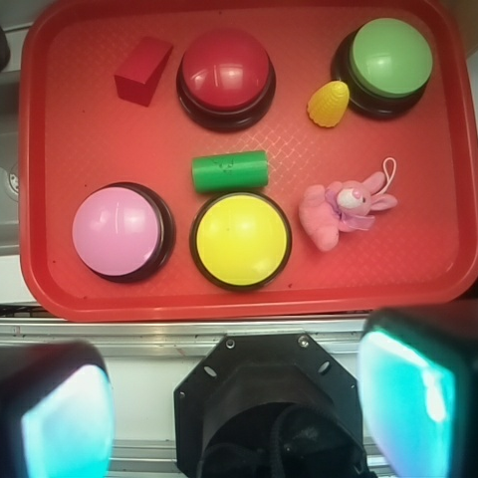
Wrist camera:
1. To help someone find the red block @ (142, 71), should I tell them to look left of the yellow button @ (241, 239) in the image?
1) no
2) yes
2) yes
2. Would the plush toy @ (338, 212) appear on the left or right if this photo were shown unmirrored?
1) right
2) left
1) right
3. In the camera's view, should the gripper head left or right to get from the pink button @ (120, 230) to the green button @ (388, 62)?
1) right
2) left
1) right
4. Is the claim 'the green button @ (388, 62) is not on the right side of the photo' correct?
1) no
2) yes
1) no
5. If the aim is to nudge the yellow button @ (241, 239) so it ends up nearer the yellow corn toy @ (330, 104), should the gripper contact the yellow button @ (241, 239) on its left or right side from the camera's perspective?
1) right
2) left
2) left
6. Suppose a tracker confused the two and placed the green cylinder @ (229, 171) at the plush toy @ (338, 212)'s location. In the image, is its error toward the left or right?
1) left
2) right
2) right
